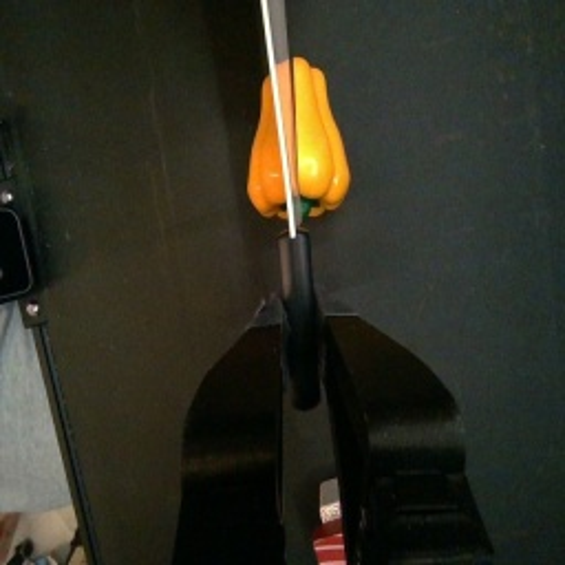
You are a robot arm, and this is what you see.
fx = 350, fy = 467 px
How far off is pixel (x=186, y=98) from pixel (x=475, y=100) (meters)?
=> 0.173
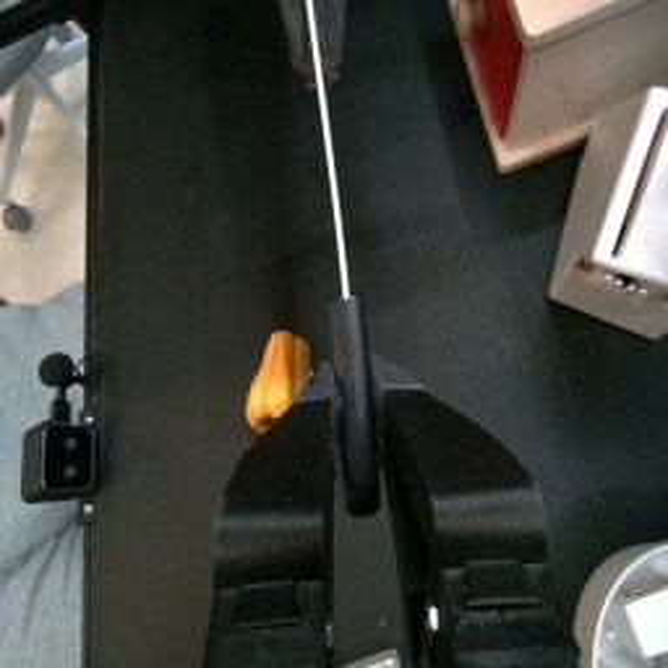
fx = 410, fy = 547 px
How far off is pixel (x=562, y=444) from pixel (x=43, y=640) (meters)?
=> 0.532
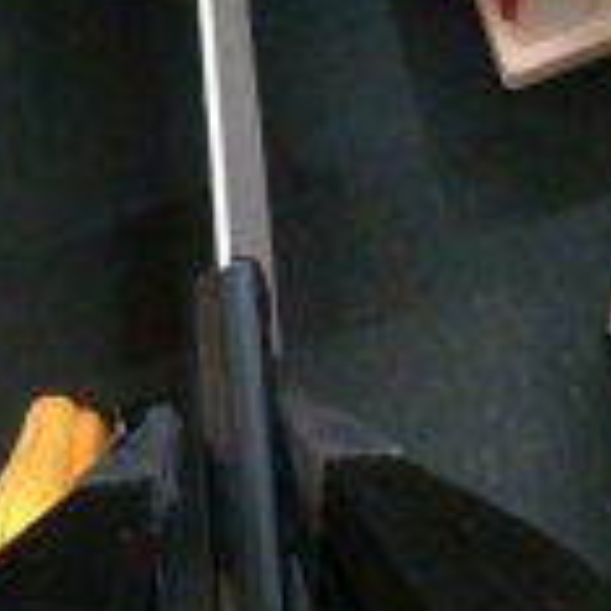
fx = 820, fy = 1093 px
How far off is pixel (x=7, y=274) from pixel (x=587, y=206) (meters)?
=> 0.253
